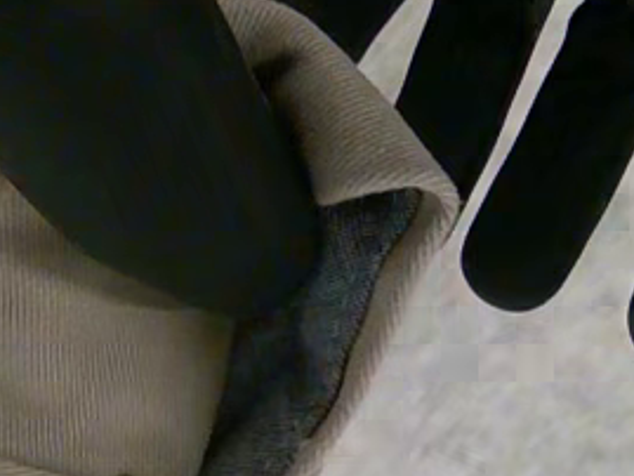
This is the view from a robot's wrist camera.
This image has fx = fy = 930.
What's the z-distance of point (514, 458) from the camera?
Looks like 0.640m.
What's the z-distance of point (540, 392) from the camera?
Looks like 0.638m.
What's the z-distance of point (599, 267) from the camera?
Looks like 0.633m.
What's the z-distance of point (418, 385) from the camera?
Looks like 0.667m.
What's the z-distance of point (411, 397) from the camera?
Looks like 0.668m.
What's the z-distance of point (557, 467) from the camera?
Looks like 0.629m.
